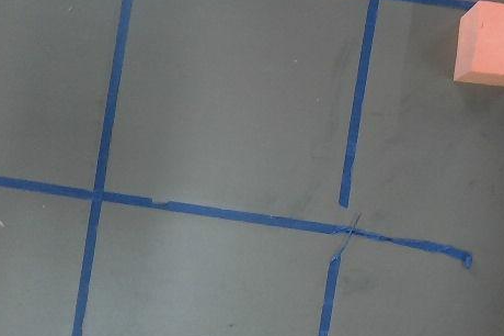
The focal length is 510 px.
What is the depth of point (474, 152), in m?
0.505
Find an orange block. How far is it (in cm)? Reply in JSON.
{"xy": [500, 34], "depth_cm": 44.4}
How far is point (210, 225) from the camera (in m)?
0.506
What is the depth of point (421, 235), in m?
0.506
